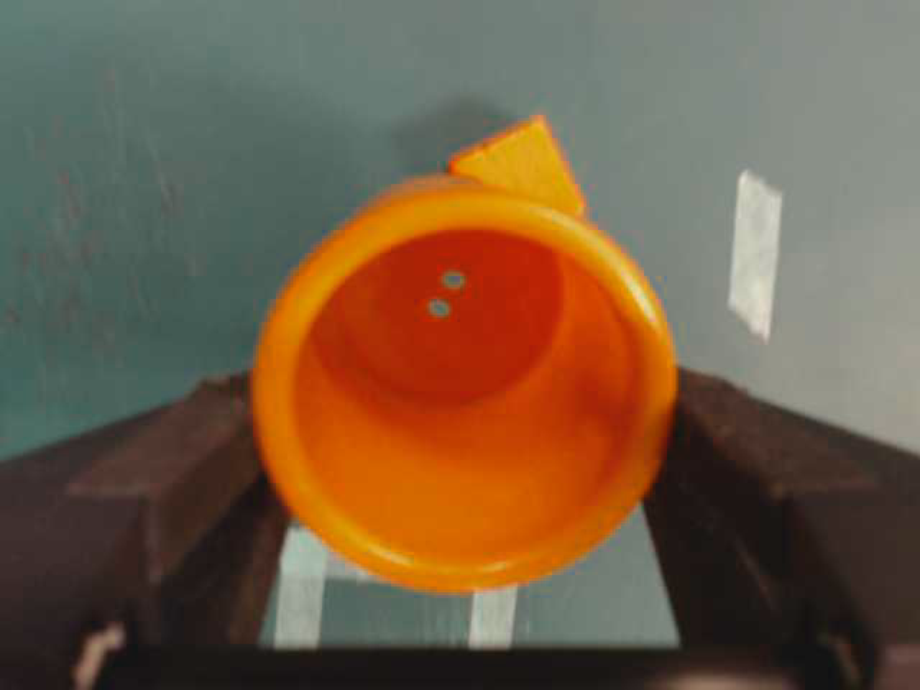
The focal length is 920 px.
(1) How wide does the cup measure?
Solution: 2.2 in
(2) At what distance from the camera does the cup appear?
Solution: 6.7 in
